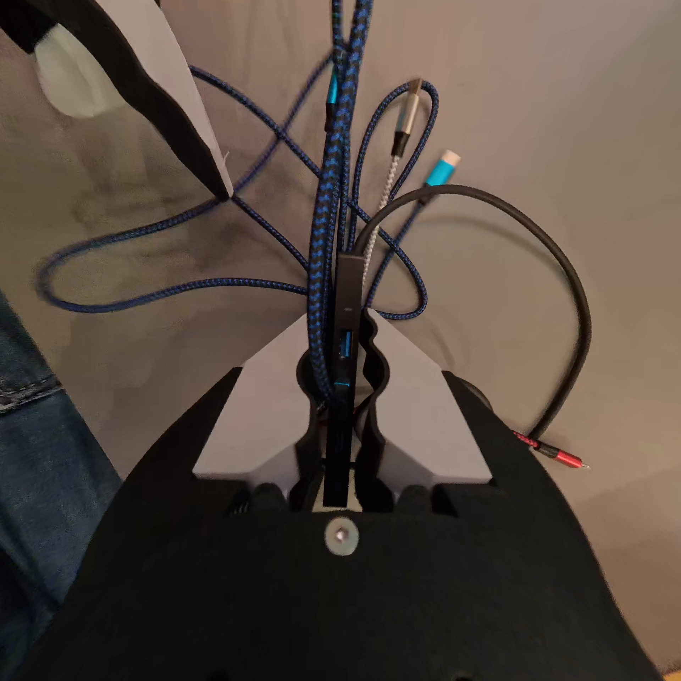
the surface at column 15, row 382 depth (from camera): 191mm
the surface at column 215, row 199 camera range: 153mm
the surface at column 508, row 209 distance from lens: 149mm
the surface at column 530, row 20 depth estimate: 147mm
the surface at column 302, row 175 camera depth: 154mm
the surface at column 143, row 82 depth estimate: 91mm
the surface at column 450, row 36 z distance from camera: 148mm
